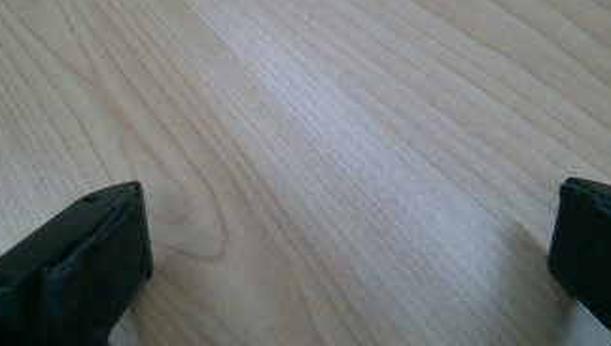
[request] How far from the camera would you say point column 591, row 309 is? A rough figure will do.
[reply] 7cm
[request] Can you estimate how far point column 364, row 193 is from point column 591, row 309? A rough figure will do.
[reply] 5cm
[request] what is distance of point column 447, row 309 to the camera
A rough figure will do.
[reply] 9cm
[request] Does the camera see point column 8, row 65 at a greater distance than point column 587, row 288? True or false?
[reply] true
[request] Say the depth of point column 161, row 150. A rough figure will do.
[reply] 11cm
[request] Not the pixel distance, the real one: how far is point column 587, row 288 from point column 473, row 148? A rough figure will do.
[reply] 4cm
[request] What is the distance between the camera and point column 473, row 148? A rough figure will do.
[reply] 11cm
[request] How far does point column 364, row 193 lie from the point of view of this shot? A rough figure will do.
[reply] 10cm
